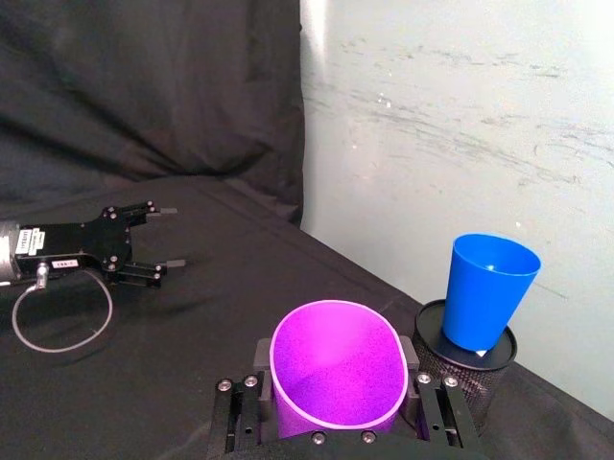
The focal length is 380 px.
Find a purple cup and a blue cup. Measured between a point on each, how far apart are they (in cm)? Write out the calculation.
Purple cup: pixel (338, 358), depth ≈ 17.1 cm
Blue cup: pixel (500, 263), depth ≈ 31.4 cm
Offset in the image plane ≈ 15.1 cm
Depth offset = 31.4 − 17.1 = 14.3 cm
Straight-line distance = √(offset in the image plane² + depth offset²) = √(15.1² + 14.3²) = 20.8 cm
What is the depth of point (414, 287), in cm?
86.9
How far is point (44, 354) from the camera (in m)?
0.398
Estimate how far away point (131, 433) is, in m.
0.328
